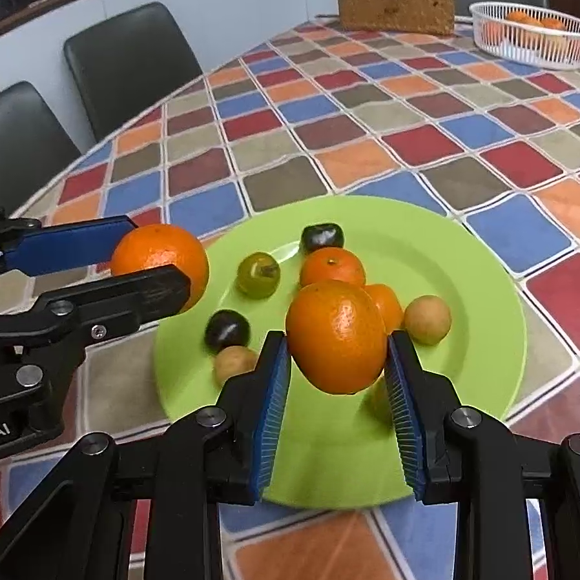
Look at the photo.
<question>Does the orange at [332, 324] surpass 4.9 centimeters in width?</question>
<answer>nope</answer>
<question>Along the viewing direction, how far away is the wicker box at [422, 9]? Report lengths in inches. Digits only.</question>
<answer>28.5</answer>
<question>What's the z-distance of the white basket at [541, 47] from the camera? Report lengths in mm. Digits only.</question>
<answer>585</answer>
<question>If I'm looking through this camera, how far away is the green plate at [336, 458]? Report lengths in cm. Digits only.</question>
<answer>16.8</answer>
